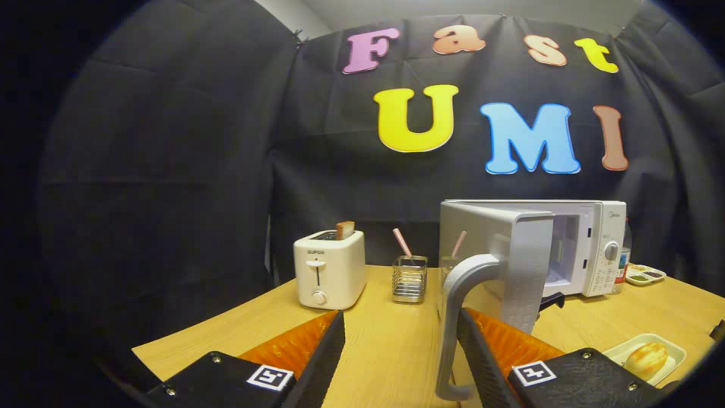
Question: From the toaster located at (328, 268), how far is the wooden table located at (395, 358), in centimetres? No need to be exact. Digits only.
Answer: 25

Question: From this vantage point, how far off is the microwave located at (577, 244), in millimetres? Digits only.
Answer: 361

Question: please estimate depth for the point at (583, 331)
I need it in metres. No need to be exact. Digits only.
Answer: 0.24

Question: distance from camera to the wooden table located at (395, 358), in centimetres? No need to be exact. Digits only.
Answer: 31

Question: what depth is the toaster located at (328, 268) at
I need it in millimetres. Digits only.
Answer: 500

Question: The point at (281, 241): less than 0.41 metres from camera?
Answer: nope

